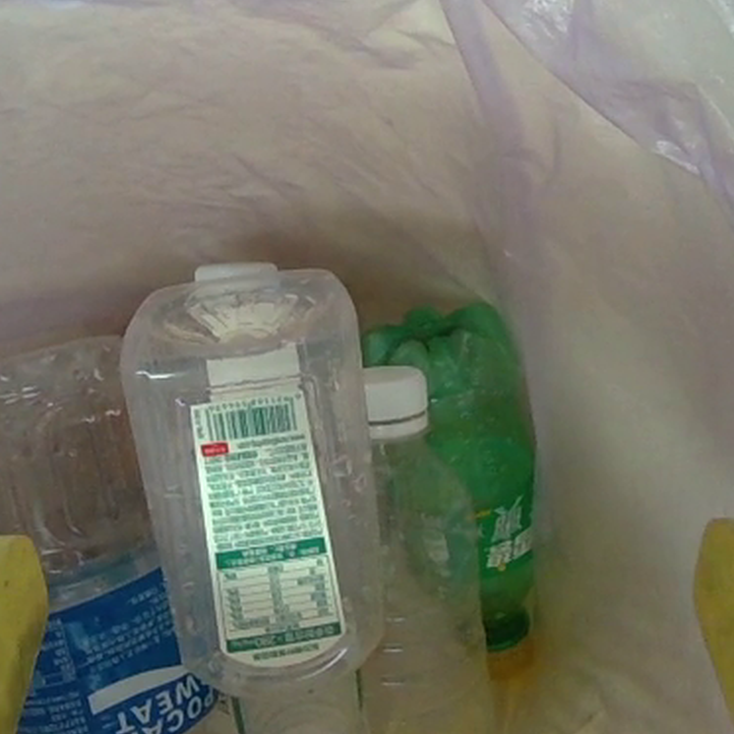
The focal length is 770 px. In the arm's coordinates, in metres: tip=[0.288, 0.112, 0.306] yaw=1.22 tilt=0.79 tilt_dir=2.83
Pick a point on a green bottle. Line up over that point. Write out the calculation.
Green bottle: pixel (477, 461)
Where the gripper would land: (387, 558)
Offset right in the picture ≈ 0.034 m
Offset up in the picture ≈ 0.035 m
Picture right, in the arm's axes = (cos(yaw), sin(yaw)) = (cos(1.22), sin(1.22)) = (0.344, 0.939)
Picture up, in the arm's axes = (-sin(yaw), cos(yaw)) = (-0.939, 0.344)
Move = offset right × picture right + offset up × picture up = 0.034 × (0.344, 0.939) + 0.035 × (-0.939, 0.344) = (-0.021, 0.044) m
New position = tip + move = (0.288, 0.112) + (-0.021, 0.044) = (0.267, 0.156) m
Distance to move = √((-0.021)² + 0.044²) = 0.049 m
Lined up to begin with (within 0.02 m)? 0.049 ≥ 0.02, so no
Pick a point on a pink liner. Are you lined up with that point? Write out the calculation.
Pink liner: pixel (664, 48)
Where the gripper would land: (387, 558)
Offset right in the picture ≈ 0.051 m
Offset up in the picture ≈ 0.079 m
Picture right, in the arm's axes = (cos(yaw), sin(yaw)) = (cos(1.22), sin(1.22)) = (0.344, 0.939)
Picture up, in the arm's axes = (-sin(yaw), cos(yaw)) = (-0.939, 0.344)
Move = offset right × picture right + offset up × picture up = 0.051 × (0.344, 0.939) + 0.079 × (-0.939, 0.344) = (-0.057, 0.075) m
New position = tip + move = (0.288, 0.112) + (-0.057, 0.075) = (0.231, 0.187) m
Distance to move = √((-0.057)² + 0.075²) = 0.094 m
Lined up (within 0.02 m)? 0.094 ≥ 0.02, so no
